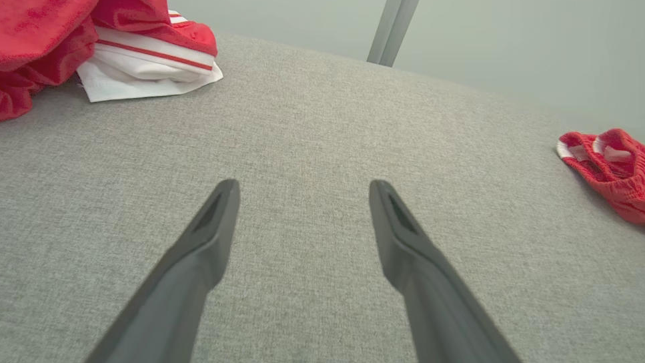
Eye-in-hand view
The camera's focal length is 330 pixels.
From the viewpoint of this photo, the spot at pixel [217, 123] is 24.4 centimetres away.
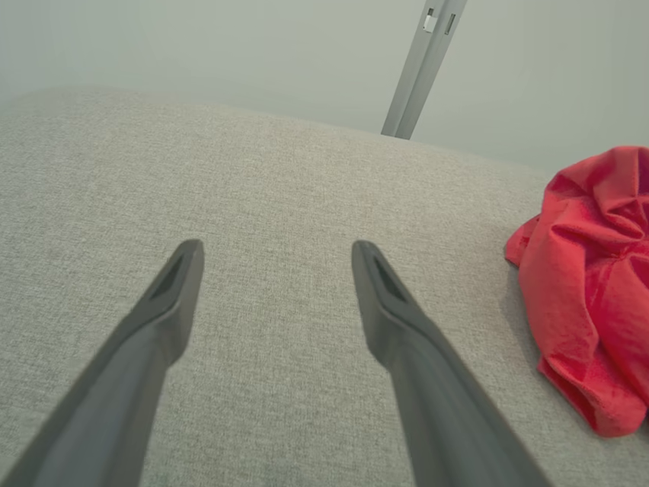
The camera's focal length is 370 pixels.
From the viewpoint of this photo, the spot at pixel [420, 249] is 28.7 centimetres away.
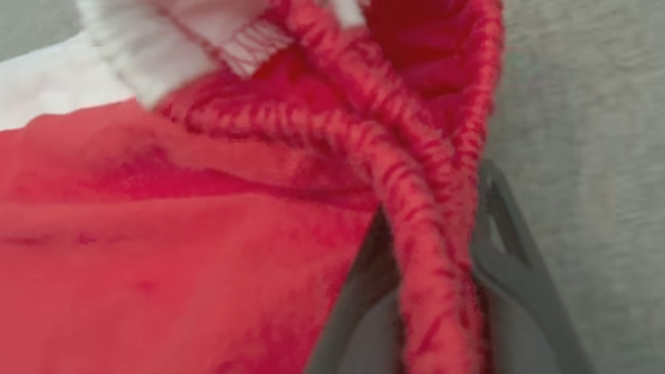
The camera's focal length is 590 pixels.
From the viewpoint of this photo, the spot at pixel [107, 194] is 16.5 centimetres away.
